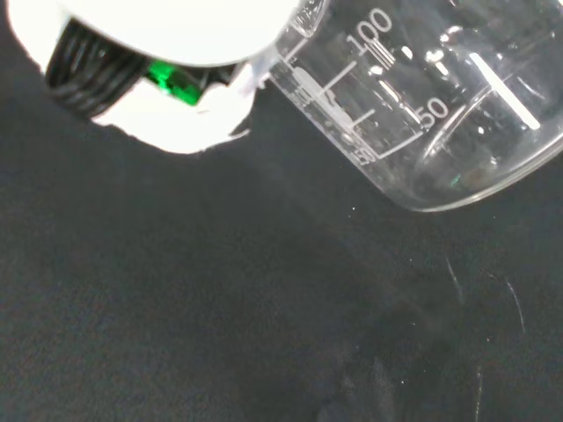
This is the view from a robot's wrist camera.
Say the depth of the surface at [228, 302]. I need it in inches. Looks like 10.3 inches.
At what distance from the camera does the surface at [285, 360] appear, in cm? 26.6 centimetres from the camera.
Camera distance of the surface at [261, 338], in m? It's about 0.264 metres away.
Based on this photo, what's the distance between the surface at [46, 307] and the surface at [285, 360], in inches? I get 4.5 inches.
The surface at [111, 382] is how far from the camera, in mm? 249 millimetres or so.
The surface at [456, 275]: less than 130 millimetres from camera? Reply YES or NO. NO
